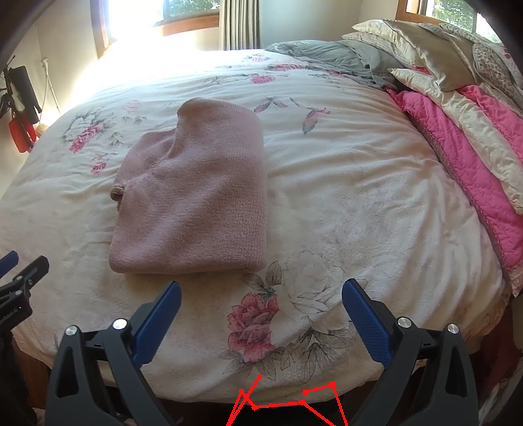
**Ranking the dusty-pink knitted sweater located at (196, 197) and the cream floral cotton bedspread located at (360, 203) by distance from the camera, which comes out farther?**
cream floral cotton bedspread

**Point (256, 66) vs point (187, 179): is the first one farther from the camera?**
yes

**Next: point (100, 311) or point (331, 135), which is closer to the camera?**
point (100, 311)

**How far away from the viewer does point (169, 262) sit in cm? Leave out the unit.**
20.7

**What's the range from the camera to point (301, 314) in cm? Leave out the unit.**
21.5

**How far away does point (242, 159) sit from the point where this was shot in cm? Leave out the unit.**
23.1

